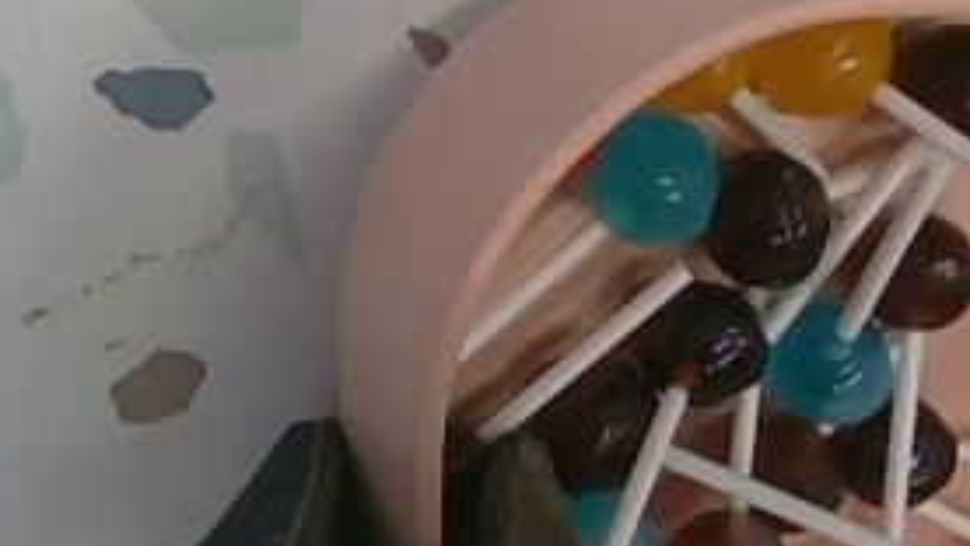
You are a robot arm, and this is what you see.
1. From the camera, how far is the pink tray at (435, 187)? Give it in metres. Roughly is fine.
Around 0.12 m
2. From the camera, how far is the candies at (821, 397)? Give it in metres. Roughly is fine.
Around 0.15 m
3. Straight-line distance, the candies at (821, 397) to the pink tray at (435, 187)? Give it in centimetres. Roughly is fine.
Around 6 cm
